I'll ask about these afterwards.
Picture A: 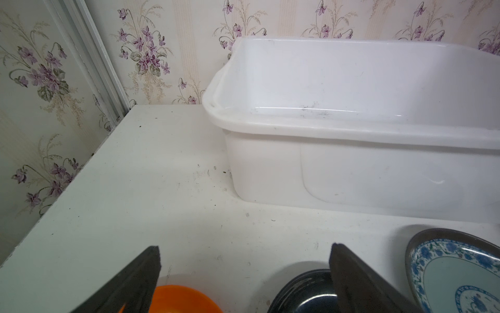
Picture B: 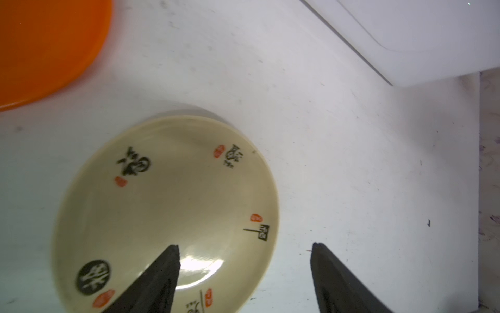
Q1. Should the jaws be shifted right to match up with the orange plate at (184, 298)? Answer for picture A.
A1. No.

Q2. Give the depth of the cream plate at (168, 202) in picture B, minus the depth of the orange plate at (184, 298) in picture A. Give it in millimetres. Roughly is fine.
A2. -26 millimetres.

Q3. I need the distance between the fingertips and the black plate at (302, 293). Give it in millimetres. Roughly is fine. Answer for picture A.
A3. 113 millimetres.

